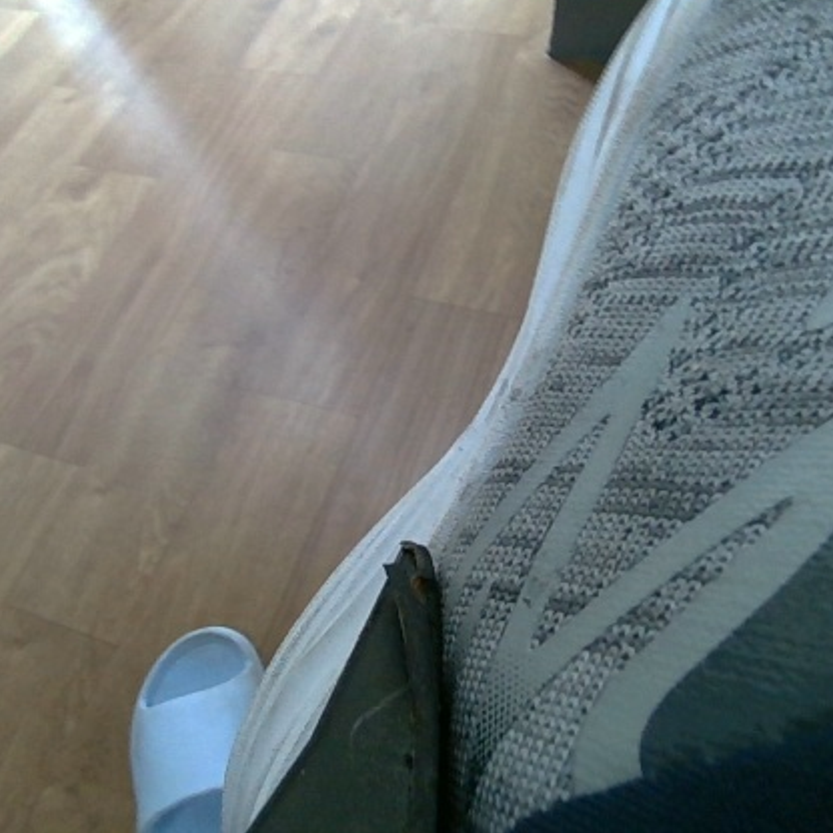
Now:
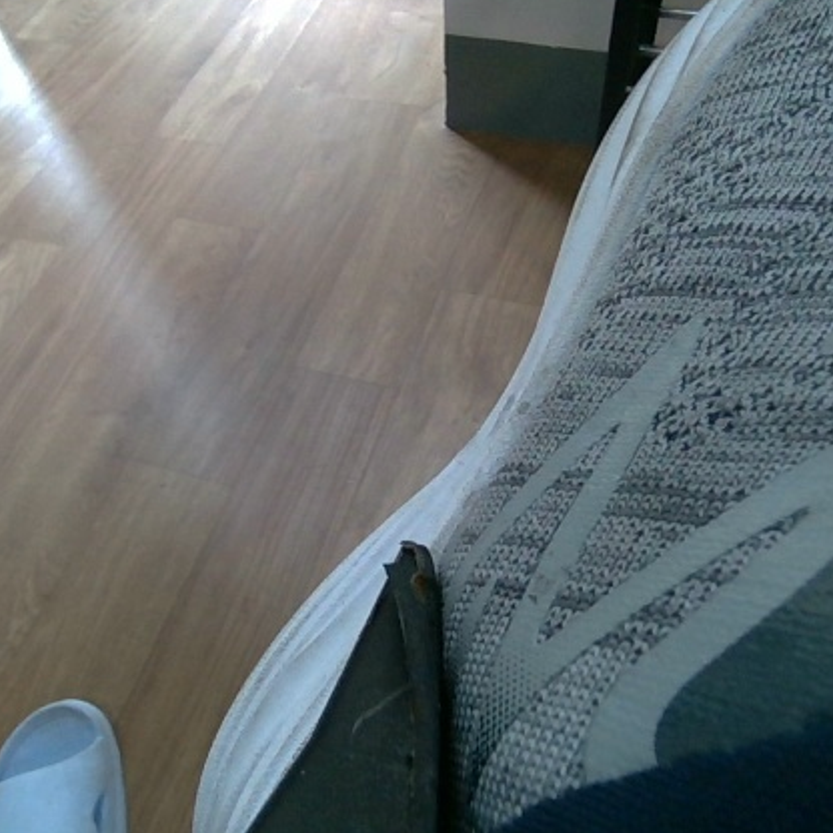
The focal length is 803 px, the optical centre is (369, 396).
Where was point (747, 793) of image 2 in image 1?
on the gripper
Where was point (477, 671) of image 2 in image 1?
on the gripper
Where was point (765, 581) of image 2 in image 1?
on the gripper
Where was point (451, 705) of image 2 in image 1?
on the gripper
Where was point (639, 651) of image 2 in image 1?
on the gripper
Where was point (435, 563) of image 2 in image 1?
on the gripper
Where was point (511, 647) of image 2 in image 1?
on the gripper
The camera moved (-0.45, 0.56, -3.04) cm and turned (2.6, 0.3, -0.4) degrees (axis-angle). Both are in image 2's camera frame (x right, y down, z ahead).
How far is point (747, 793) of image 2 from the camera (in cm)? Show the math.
In image 1: it moves with the camera, so can't triangulate
Estimated depth ≈ 5.3 cm
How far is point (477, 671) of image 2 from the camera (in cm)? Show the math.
In image 1: it moves with the camera, so can't triangulate
Estimated depth ≈ 7.3 cm
